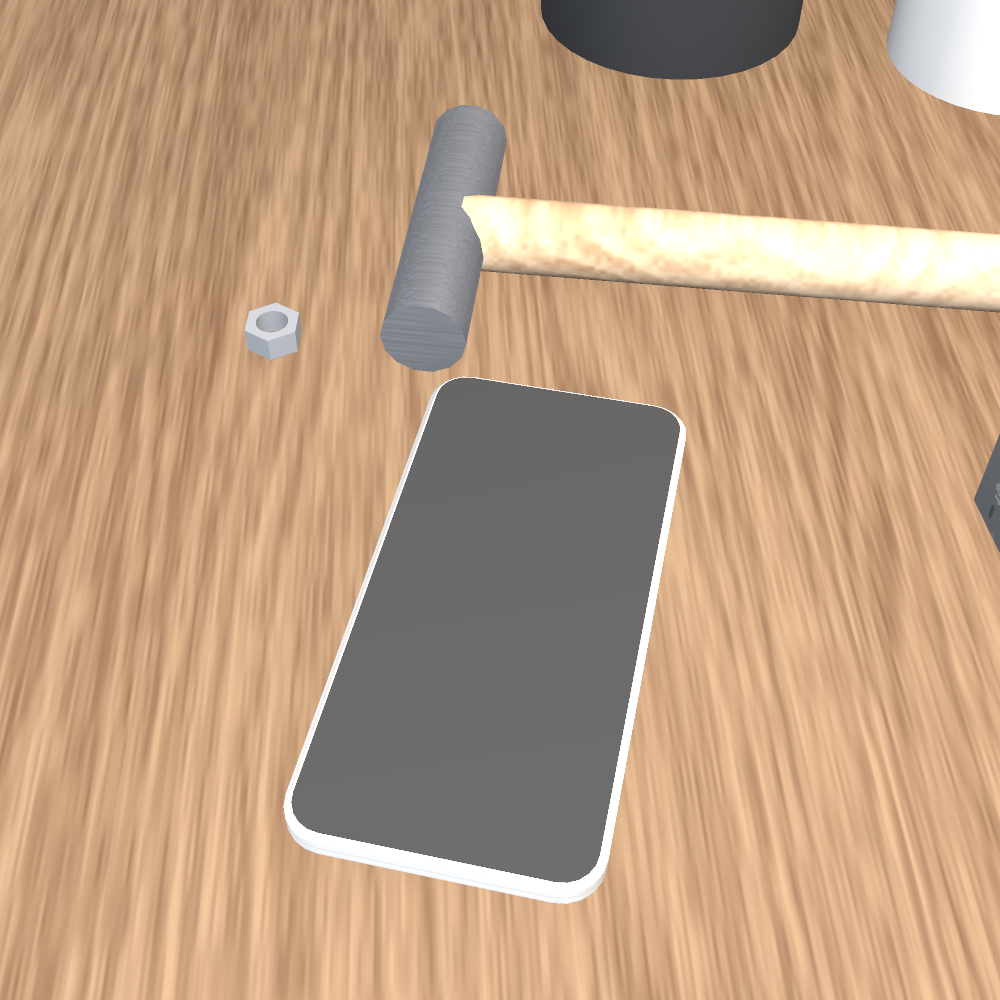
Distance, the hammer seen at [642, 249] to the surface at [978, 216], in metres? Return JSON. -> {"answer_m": 0.134}
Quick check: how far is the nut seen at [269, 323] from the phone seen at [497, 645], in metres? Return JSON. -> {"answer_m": 0.150}
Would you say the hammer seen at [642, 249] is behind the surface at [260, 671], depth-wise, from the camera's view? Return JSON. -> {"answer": true}
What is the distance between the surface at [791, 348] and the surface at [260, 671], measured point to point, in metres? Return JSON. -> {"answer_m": 0.201}
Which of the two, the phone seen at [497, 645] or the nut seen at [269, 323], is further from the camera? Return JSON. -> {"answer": "nut"}
